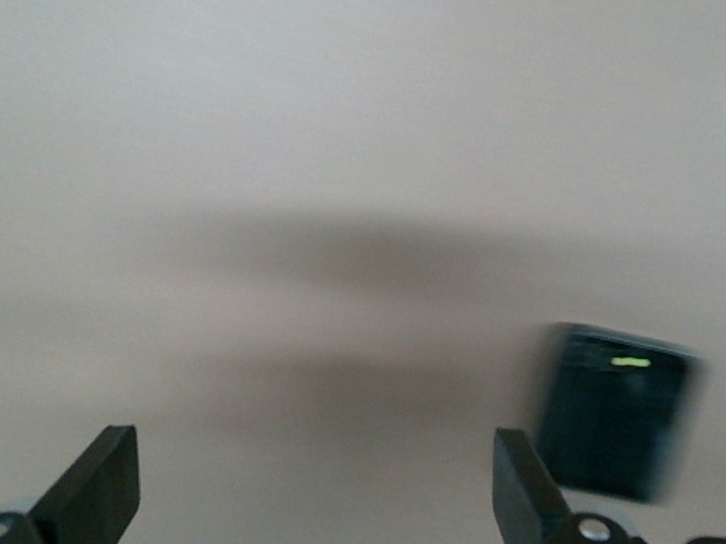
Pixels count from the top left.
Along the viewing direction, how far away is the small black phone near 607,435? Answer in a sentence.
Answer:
In camera coordinates, the small black phone near 607,435 has a depth of 294 mm.
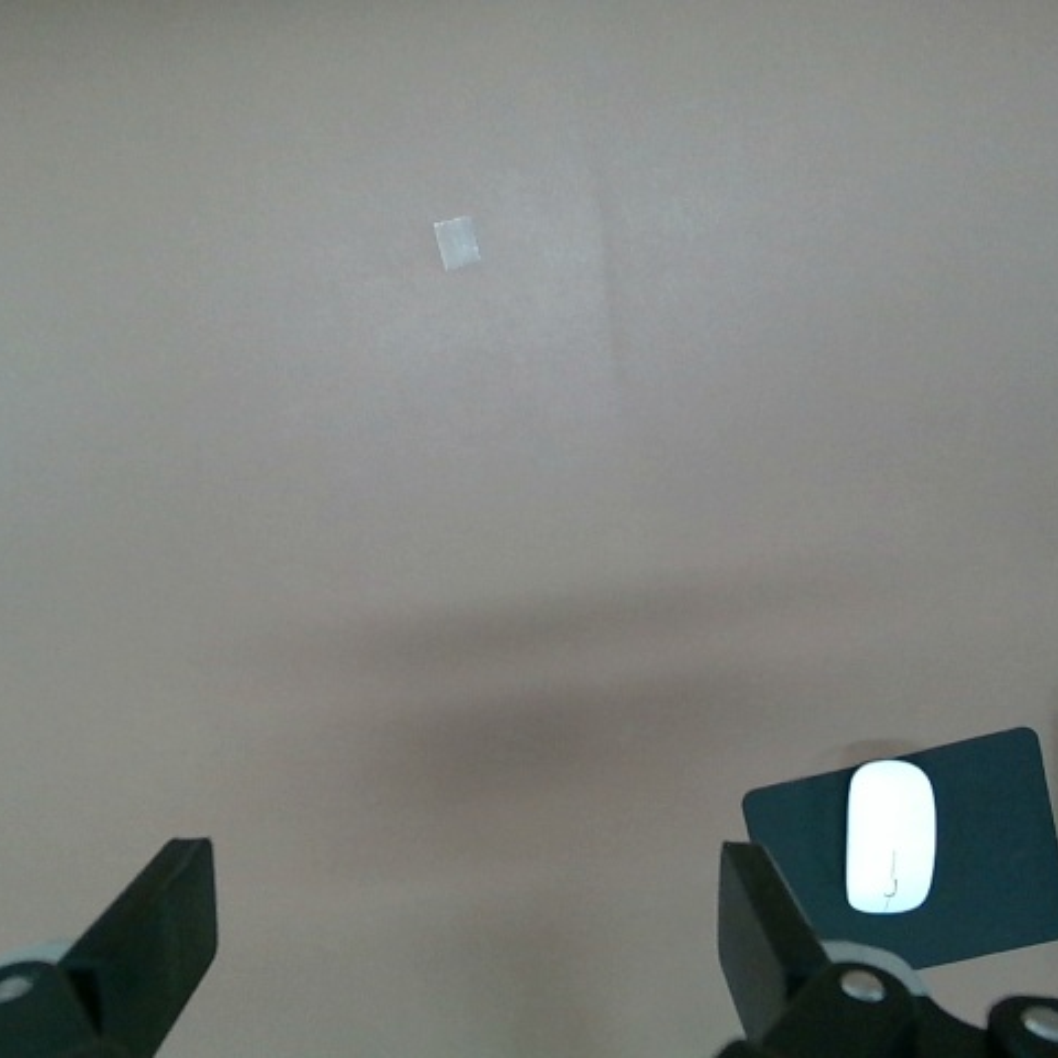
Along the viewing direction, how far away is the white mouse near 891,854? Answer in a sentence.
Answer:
In camera coordinates, the white mouse near 891,854 has a depth of 576 mm.
